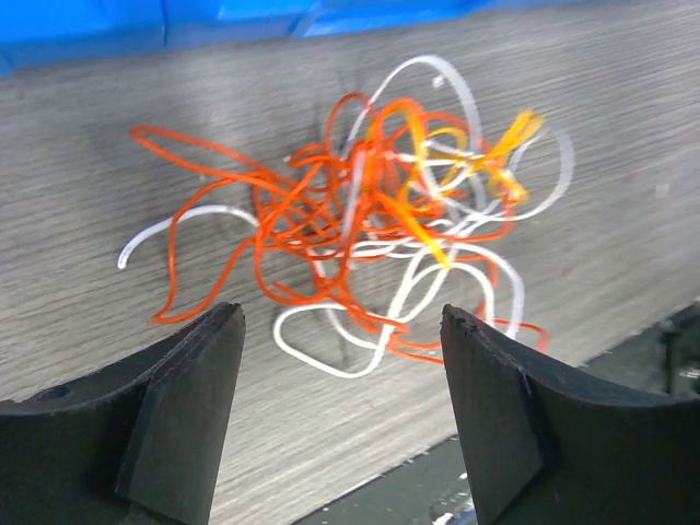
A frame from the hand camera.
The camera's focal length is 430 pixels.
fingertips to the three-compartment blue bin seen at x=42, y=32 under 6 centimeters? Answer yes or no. No
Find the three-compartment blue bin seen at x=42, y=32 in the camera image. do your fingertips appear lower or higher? Lower
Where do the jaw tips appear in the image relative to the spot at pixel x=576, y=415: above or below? Above
